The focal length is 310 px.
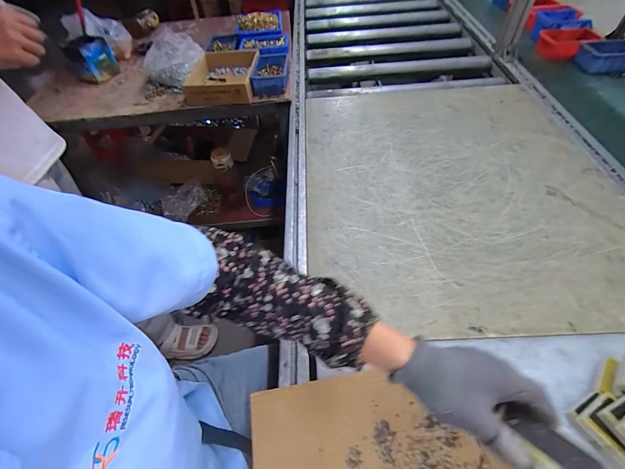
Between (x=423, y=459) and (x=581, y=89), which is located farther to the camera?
(x=581, y=89)

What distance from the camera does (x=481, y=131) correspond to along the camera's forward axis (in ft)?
2.449

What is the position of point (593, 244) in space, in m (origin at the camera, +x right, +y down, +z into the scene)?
(0.474, 0.017, 0.527)

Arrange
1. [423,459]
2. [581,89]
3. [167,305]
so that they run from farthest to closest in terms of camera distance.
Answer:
[581,89] → [423,459] → [167,305]

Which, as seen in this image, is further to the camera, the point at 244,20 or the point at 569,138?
the point at 244,20

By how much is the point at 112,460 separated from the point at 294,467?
227mm

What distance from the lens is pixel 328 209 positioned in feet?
2.027

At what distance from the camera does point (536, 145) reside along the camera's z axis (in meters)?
0.692

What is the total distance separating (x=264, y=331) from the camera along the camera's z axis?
14.26 inches

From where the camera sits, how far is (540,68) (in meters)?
0.909

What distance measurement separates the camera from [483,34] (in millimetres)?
1146

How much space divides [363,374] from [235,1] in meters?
2.805

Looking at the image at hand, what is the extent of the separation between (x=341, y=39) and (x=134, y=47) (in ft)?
2.513

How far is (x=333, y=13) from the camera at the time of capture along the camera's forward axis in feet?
4.408

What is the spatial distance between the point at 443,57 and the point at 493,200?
692 mm

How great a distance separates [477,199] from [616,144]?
1.222 feet

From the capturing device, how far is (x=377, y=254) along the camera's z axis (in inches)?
21.38

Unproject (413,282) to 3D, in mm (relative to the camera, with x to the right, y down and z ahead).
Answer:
(163, 78, 505)

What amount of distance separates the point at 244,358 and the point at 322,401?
248mm

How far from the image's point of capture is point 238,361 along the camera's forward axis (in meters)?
0.589

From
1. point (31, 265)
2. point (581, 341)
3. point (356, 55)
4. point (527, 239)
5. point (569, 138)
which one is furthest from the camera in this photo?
point (356, 55)

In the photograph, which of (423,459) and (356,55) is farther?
(356,55)

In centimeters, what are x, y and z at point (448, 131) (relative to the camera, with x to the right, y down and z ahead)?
(33.2, -25.1, 76.3)
